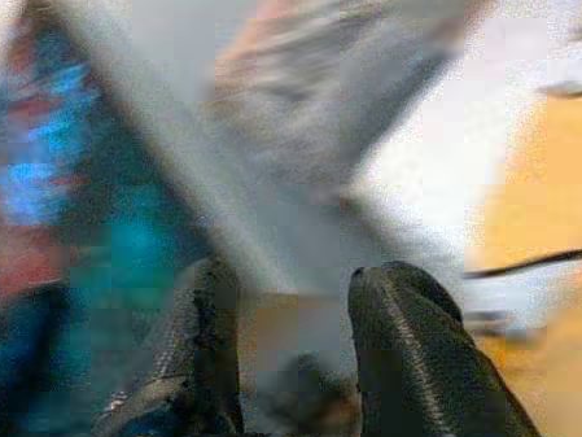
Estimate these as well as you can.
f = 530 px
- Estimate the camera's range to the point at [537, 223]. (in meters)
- 0.40 m
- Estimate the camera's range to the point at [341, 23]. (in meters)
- 1.11 m
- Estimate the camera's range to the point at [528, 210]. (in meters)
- 0.42 m
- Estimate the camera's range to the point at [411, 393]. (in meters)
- 0.07 m
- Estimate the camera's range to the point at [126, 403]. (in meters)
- 0.06 m
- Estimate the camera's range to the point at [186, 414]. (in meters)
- 0.06 m
